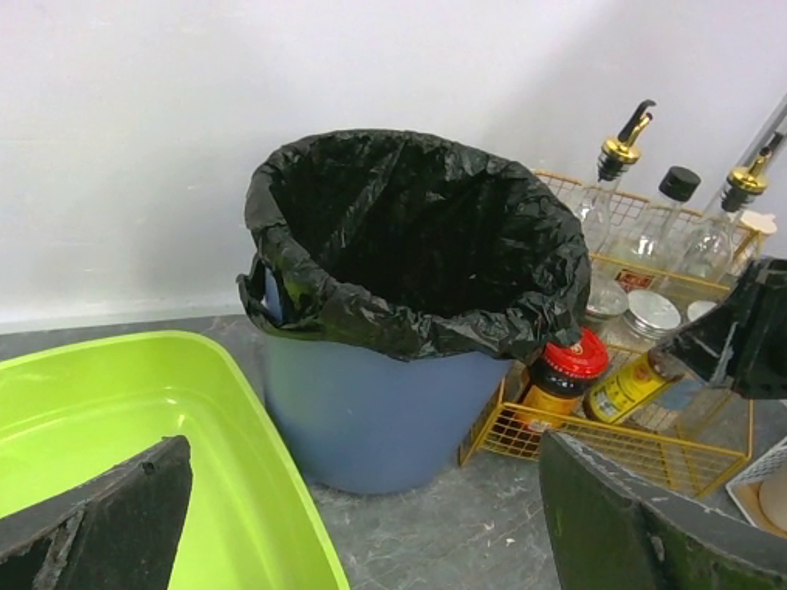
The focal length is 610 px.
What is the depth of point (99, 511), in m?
0.10
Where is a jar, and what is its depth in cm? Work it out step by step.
Position in the image: (564, 372)
Edges: (523, 425), (594, 334)
Size in the image = sqrt((594 - 523)**2 + (425 - 334)**2) = 115 px
True size ~ 10.8 cm
Distance = focal length * true size / size in the image = 610 * 10.8 / 115 = 57.3 cm
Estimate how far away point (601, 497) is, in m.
0.11
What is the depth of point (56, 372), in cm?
55.9
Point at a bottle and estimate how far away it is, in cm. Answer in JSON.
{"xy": [646, 251], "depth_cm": 61.6}
